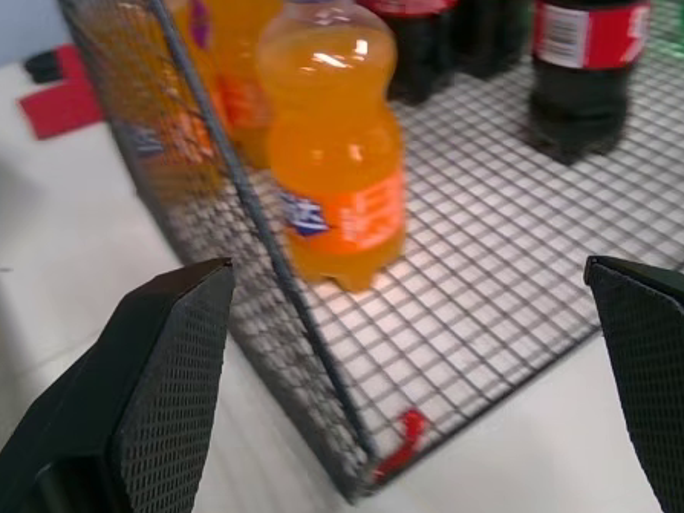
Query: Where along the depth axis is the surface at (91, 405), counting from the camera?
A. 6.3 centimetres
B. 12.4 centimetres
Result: A. 6.3 centimetres
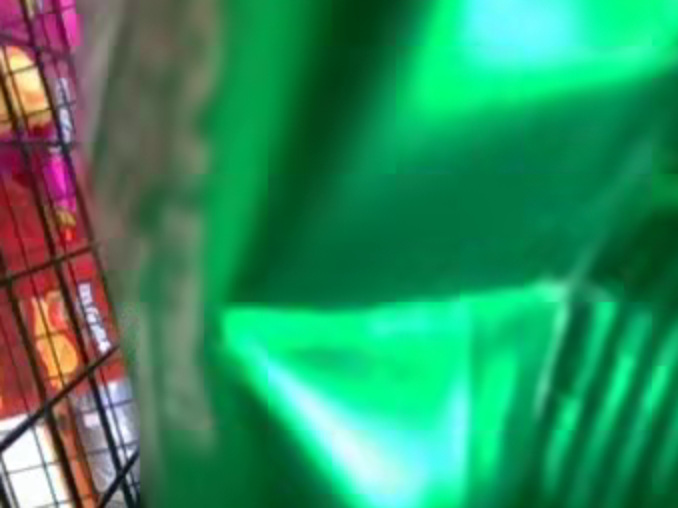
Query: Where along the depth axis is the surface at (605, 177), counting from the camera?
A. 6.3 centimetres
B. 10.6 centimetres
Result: A. 6.3 centimetres
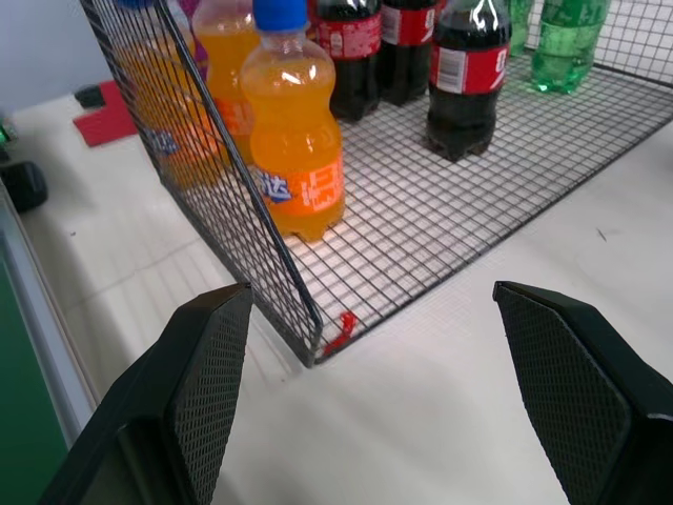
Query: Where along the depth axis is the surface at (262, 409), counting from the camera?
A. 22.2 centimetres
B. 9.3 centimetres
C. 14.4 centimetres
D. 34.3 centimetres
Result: A. 22.2 centimetres
